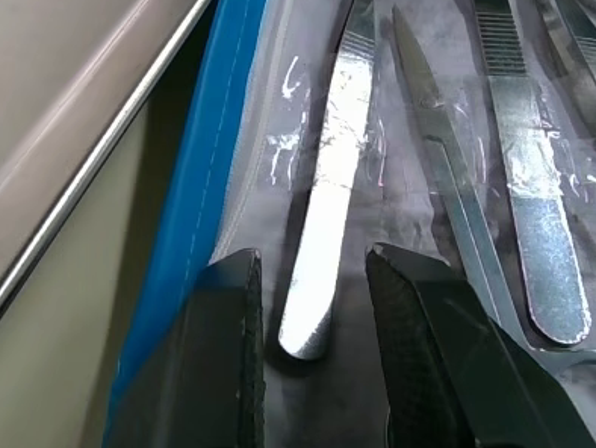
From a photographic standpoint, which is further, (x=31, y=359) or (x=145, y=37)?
(x=145, y=37)

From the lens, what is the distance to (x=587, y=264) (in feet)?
0.376

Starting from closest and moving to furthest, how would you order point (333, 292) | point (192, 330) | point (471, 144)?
point (192, 330), point (333, 292), point (471, 144)

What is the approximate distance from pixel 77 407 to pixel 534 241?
88mm

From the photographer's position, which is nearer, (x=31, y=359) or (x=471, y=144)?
(x=31, y=359)

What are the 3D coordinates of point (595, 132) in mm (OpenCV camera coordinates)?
(64, -20, 132)

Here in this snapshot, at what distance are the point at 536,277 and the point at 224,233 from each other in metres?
0.057

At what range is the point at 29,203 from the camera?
0.088 metres

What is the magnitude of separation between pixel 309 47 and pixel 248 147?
0.033 meters

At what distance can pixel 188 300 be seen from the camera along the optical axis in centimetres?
8.2

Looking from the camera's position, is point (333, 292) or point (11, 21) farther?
point (11, 21)

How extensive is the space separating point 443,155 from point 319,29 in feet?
0.138

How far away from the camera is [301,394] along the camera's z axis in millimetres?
96

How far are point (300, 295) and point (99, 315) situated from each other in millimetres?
38

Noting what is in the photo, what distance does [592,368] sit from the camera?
10.3cm

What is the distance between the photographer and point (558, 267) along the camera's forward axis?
0.367ft

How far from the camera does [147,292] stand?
9.3 cm

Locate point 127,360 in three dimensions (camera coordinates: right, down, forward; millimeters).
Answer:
(-25, 20, 86)

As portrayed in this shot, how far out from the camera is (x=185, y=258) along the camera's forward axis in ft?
0.321

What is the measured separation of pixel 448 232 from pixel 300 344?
1.46 inches

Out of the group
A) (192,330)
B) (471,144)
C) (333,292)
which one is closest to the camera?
(192,330)

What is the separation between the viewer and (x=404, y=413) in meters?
0.080

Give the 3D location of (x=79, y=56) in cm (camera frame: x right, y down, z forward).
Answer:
(-5.4, -4.1, 14.3)
